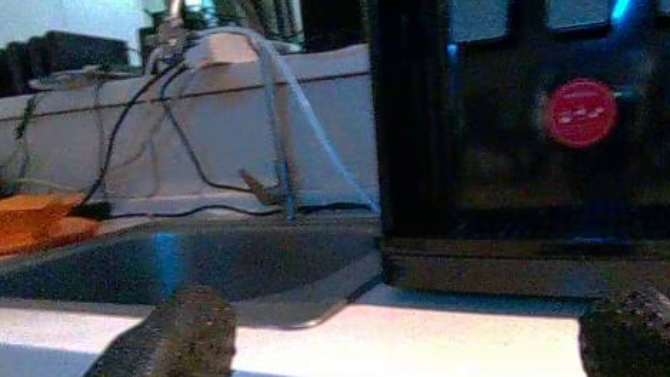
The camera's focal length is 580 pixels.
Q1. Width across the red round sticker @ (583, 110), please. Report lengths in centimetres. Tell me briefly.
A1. 5.0 centimetres

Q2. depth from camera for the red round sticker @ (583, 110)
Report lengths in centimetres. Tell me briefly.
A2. Roughly 40.6 centimetres from the viewpoint.

